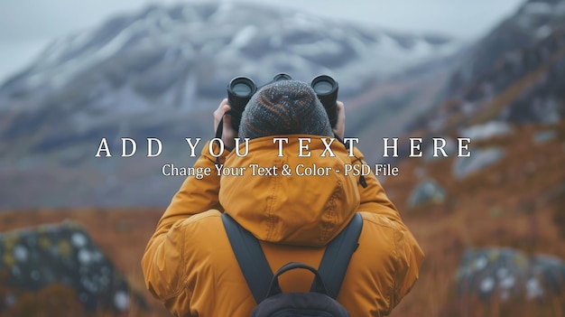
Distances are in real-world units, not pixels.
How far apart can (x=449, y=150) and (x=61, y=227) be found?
40.7 feet

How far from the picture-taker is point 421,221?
11.5 m

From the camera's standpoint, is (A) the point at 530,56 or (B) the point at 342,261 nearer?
(B) the point at 342,261

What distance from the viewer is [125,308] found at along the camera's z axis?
5523mm

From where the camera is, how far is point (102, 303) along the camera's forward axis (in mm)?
5352

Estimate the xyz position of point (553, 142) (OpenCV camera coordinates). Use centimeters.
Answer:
(658, -39, 1263)

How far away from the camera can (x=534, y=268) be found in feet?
21.2

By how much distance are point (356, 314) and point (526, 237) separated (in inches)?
329

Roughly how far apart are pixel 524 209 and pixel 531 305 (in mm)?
4075

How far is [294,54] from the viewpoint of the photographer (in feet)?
88.4

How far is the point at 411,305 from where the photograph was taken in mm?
6562

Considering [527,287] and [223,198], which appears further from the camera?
[527,287]

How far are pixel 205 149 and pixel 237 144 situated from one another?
0.25 m

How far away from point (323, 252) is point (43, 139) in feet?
87.3

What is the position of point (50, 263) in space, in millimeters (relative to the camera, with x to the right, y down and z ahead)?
(-2311, 1041, 5176)

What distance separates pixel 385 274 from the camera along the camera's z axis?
1.44 meters

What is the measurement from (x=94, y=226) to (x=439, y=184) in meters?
8.51

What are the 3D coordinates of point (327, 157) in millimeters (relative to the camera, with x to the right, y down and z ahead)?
(117, -2, 1368)

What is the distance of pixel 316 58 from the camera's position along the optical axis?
27312mm

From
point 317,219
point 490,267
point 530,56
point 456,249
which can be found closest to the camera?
point 317,219

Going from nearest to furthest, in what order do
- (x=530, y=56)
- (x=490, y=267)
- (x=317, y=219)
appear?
(x=317, y=219), (x=490, y=267), (x=530, y=56)

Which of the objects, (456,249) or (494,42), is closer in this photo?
(456,249)

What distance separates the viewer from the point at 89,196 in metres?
20.6
